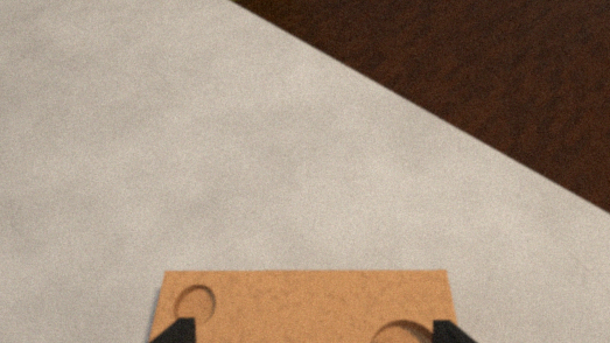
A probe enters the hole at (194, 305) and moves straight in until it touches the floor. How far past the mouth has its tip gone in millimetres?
5
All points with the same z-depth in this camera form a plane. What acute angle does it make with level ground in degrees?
35
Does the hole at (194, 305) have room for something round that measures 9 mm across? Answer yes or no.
Yes.
